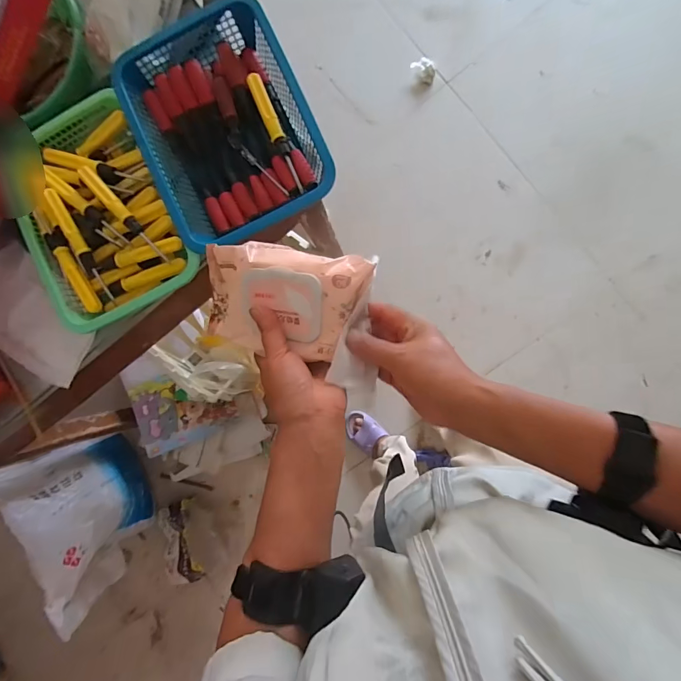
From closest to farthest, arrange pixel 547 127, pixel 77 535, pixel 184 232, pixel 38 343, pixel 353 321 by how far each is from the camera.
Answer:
pixel 353 321 < pixel 184 232 < pixel 38 343 < pixel 77 535 < pixel 547 127

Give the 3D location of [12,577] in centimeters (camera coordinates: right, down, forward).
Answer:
(-127.0, 91.4, 151.0)

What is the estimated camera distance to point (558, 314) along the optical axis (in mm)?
1252

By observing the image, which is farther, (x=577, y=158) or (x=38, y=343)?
(x=577, y=158)

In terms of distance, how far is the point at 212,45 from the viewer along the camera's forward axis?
564 millimetres

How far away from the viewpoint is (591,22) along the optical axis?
124.8cm

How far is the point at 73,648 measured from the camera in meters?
1.478

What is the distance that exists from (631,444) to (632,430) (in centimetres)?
1.0

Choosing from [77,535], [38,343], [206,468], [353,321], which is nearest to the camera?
[353,321]

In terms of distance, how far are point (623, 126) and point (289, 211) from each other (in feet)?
4.479

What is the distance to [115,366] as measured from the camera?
30.44 inches

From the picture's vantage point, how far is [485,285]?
1.294 m

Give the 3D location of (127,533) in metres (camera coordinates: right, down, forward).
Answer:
(-0.696, 0.631, 1.285)

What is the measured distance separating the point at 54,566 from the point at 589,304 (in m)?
1.610

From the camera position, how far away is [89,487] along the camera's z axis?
1.074 m

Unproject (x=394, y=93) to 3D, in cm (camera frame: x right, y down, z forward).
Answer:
(18.4, -84.4, 137.1)

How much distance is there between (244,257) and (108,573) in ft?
4.368

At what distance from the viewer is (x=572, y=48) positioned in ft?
4.101

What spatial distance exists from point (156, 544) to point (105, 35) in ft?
4.774

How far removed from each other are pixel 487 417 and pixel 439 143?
1283mm

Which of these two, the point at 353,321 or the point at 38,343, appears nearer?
the point at 353,321

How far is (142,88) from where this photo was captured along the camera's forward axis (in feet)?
1.791

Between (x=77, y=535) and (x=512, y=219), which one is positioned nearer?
(x=77, y=535)
